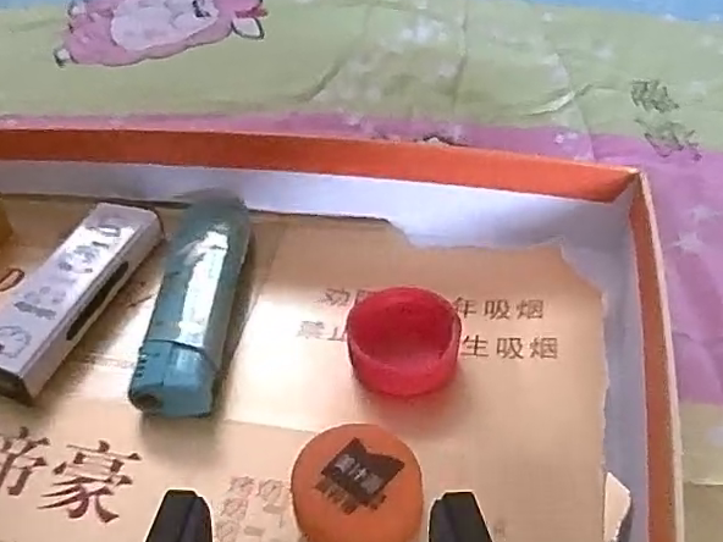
Between the red cap near (403, 332) and the smaller orange cap near (356, 475), the one lying at greater depth is the red cap.
The width of the red cap near (403, 332) is 30 mm.
In the real scene, the red cap near (403, 332) and the smaller orange cap near (356, 475) are separated by 49 mm, point to point.
